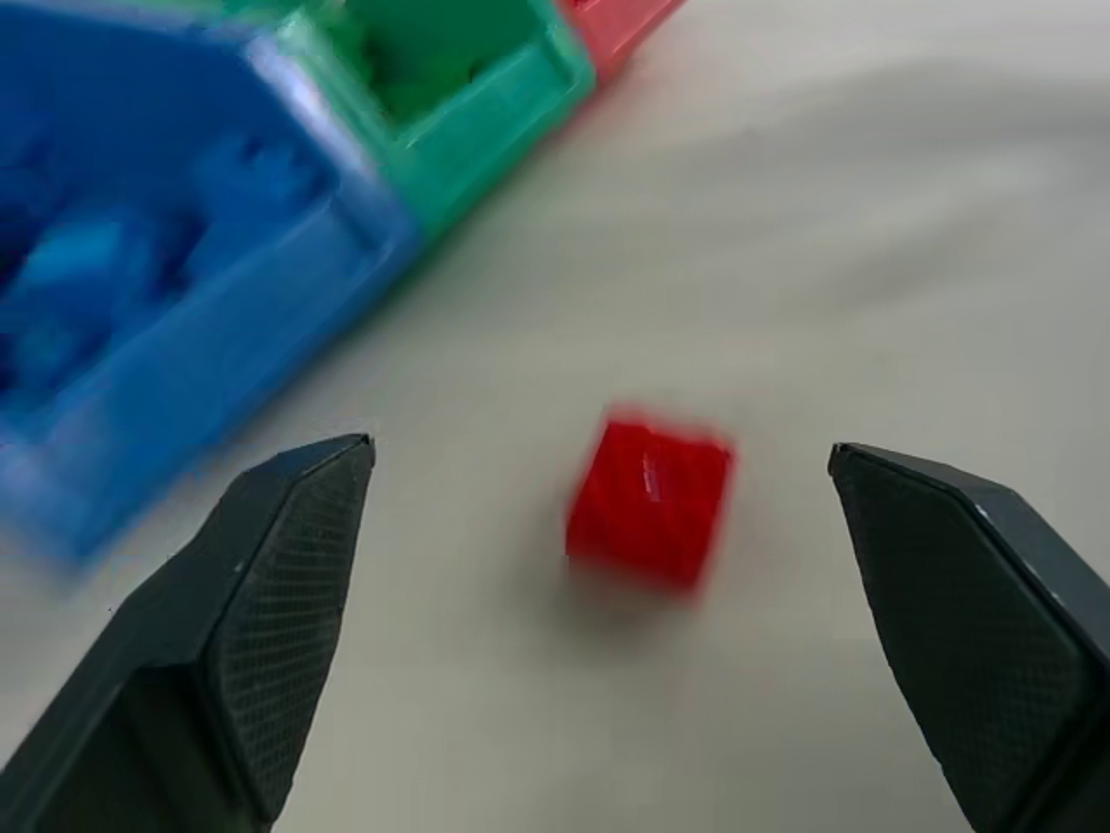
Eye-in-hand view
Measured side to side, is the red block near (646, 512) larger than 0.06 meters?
no

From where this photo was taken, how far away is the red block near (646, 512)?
0.14 meters

